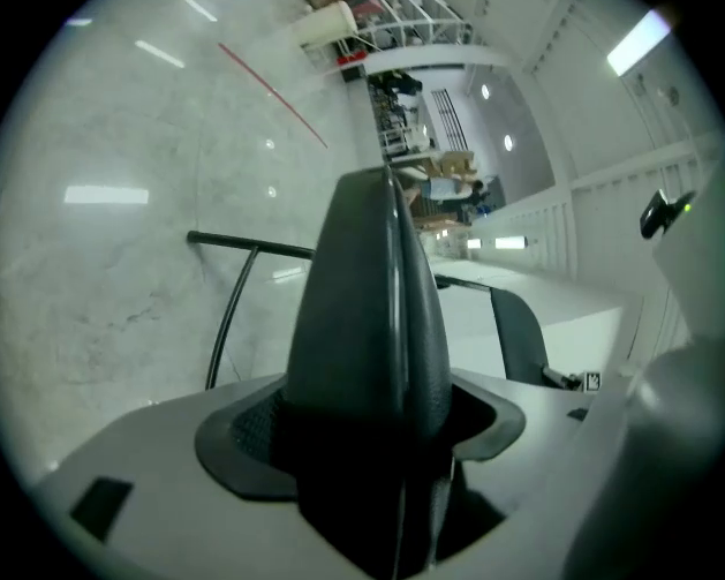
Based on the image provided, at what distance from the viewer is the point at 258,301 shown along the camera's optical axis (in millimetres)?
461

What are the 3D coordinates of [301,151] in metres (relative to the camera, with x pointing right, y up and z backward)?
(-0.301, 0.677, -0.694)

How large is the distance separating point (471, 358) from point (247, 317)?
4.381 ft

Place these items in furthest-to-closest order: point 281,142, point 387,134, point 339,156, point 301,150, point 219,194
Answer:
1. point 387,134
2. point 339,156
3. point 301,150
4. point 281,142
5. point 219,194

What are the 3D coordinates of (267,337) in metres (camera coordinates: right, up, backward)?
(-0.282, -0.142, -0.478)

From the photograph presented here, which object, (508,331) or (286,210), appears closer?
(508,331)

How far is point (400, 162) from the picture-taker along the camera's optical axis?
129.82 inches

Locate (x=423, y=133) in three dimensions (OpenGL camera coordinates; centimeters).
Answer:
(127.3, 327.8, -278.0)

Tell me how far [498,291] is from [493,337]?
89.4cm

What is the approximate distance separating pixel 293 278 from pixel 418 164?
428.7 cm

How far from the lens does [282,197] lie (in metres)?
0.579

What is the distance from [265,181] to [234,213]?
196 mm

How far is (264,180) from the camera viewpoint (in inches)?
19.11

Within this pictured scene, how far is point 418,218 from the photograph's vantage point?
3.513m

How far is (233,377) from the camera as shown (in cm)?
34.5

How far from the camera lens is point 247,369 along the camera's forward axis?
0.388m

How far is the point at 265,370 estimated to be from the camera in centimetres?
44.5

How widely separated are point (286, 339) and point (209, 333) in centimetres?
26.8

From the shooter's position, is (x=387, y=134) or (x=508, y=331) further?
(x=387, y=134)

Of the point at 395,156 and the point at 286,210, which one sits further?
the point at 395,156

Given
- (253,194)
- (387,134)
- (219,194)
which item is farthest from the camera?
(387,134)

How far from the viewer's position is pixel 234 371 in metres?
0.352

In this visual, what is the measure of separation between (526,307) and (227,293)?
784mm
